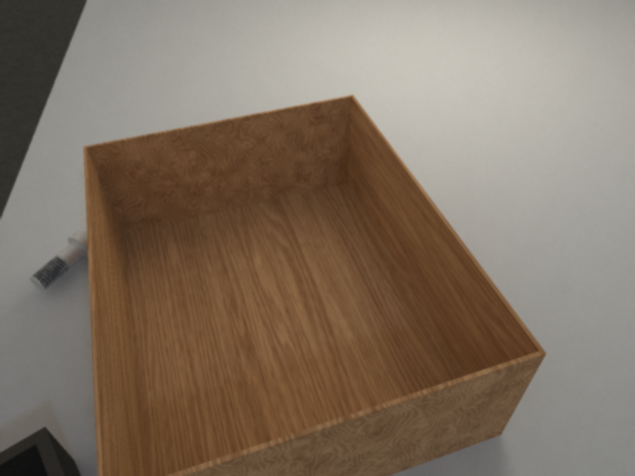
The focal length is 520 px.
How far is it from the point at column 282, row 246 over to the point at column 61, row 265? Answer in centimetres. 18 cm
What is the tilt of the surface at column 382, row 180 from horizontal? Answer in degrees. 90 degrees
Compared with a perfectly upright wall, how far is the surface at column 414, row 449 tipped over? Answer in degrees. 0 degrees
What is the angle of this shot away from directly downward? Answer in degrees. 44 degrees
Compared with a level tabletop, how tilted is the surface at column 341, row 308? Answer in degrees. 0 degrees
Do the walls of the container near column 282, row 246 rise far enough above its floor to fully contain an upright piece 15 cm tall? nope
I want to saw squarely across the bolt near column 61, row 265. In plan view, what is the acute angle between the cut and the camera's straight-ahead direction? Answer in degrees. 61 degrees
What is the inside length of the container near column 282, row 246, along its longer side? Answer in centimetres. 27 cm
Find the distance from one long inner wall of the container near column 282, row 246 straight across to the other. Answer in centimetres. 22 cm
